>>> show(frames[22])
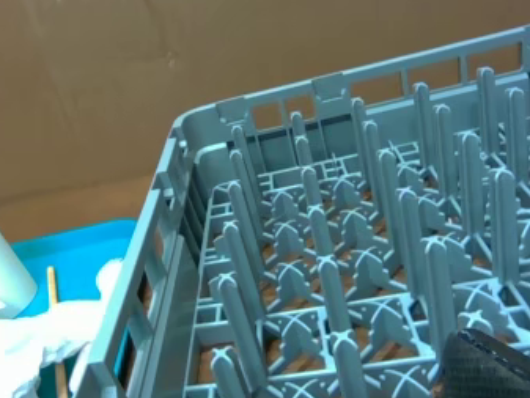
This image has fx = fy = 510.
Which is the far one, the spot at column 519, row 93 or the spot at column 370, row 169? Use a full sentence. Out of the spot at column 519, row 93 and the spot at column 370, row 169, the one further from the camera is the spot at column 370, row 169.
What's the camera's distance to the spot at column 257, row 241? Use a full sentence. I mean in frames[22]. Relative to the camera, the spot at column 257, row 241 sits at a depth of 41.3 cm.
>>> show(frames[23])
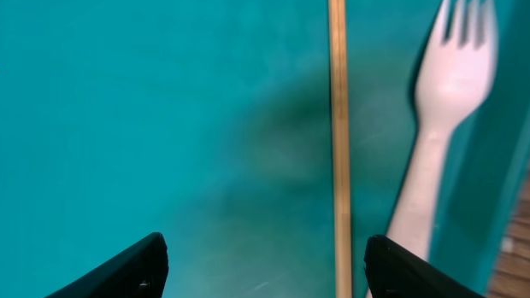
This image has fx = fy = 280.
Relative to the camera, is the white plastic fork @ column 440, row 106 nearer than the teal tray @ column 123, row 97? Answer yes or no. Yes.
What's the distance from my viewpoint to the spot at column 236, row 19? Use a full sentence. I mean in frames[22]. Relative to the camera, the spot at column 236, row 19 sits at a depth of 55.1 cm.
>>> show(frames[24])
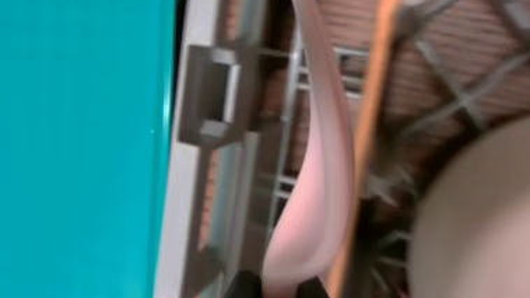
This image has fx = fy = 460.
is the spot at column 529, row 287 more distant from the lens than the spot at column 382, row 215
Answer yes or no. No.
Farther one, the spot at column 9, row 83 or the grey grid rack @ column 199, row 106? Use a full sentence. Checking the spot at column 9, row 83 against the grey grid rack @ column 199, row 106, the farther from the camera turns out to be the spot at column 9, row 83.
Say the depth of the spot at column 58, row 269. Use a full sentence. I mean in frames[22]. Relative to the camera, the spot at column 58, row 269 sits at a depth of 48.4 cm.
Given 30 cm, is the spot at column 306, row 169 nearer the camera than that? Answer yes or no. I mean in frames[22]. No.
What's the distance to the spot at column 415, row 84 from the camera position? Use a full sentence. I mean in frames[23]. The distance between the camera and the spot at column 415, row 84 comes out to 12.5 cm.
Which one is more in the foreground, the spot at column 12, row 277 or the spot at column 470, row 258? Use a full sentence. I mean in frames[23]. Comparing the spot at column 12, row 277 and the spot at column 470, row 258, the smaller distance from the camera belongs to the spot at column 470, row 258.
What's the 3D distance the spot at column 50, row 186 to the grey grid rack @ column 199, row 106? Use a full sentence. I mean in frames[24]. The distance from the spot at column 50, row 186 to the grey grid rack @ column 199, row 106 is 18.4 cm.
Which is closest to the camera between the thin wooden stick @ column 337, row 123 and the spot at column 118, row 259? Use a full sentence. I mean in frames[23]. From the camera's viewpoint, the closer of the thin wooden stick @ column 337, row 123 and the spot at column 118, row 259 is the spot at column 118, row 259.
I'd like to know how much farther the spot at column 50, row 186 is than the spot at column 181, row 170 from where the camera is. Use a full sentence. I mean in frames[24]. The offset in depth of the spot at column 50, row 186 relative to the spot at column 181, row 170 is 14.1 cm.
